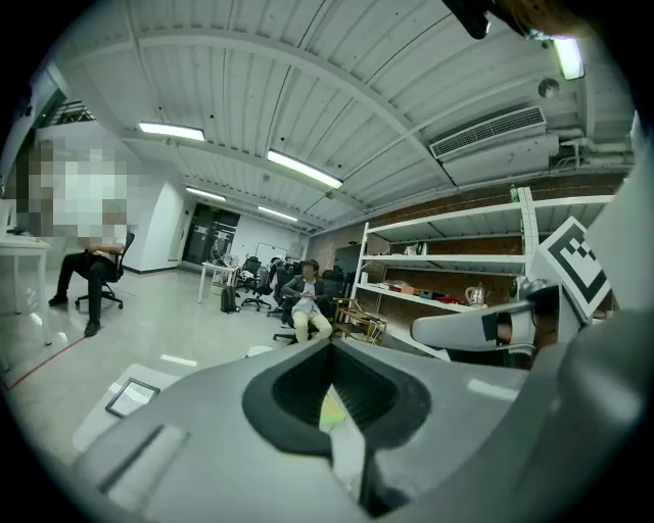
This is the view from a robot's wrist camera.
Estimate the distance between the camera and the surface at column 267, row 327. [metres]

2.32 m

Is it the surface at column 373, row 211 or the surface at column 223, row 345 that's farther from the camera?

the surface at column 373, row 211

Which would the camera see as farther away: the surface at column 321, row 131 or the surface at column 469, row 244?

the surface at column 321, row 131

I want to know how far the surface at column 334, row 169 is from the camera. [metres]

2.45 m

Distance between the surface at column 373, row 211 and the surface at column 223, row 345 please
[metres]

3.40 m

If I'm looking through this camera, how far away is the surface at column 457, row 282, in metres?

1.54 m

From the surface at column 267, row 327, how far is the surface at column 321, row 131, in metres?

3.02 m

